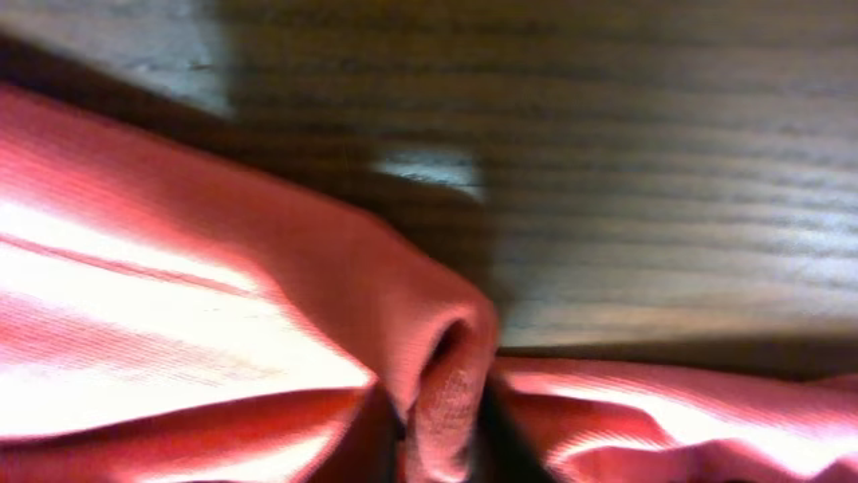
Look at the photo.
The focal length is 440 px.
[request] Check: the red fabric at x=228, y=315 lies to the left of the end effector?
[reply] Yes
